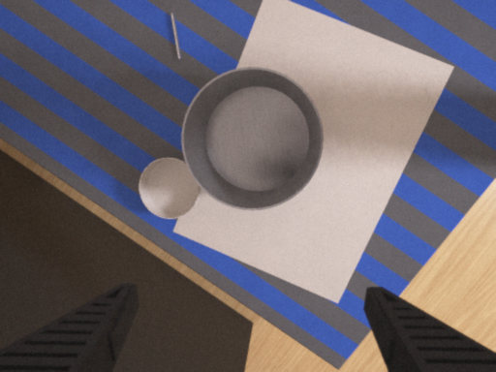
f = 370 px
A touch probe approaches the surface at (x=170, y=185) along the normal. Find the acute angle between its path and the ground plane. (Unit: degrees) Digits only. 90
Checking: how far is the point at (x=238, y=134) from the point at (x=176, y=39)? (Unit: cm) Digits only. 13.6
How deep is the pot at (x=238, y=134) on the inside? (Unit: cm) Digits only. 7.1
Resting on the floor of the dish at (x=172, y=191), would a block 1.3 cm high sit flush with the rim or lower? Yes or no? Yes
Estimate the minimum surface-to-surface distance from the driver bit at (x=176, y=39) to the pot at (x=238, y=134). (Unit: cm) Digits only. 6.8
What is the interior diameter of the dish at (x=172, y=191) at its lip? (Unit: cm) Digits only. 7.4
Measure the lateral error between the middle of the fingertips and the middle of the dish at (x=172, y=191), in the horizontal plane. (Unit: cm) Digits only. 13.2
